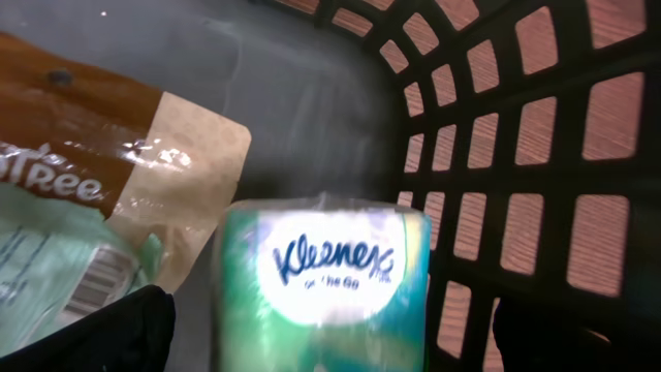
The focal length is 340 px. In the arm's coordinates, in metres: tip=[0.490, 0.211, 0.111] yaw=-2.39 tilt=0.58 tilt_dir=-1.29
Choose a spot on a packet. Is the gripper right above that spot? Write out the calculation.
Packet: at (322, 258)
Where the gripper would land: (328, 305)
Error right in the picture ≈ -0.008 m
Error up in the picture ≈ 0.017 m
Picture right, in the arm's axes = (cos(yaw), sin(yaw)) = (cos(-2.39), sin(-2.39)) = (-0.731, -0.683)
Picture up, in the arm's axes = (-sin(yaw), cos(yaw)) = (0.683, -0.731)
Move = error right · picture right + error up · picture up = -0.008 · (-0.731, -0.683) + 0.017 · (0.683, -0.731) = (0.017, -0.007) m
Target = tip + move = (0.490, 0.211) + (0.017, -0.007) = (0.507, 0.204) m
Length of the move = √(0.017² + (-0.007)²) = 0.018 m
Lined up (within 0.02 m)? 0.018 < 0.02, so yes
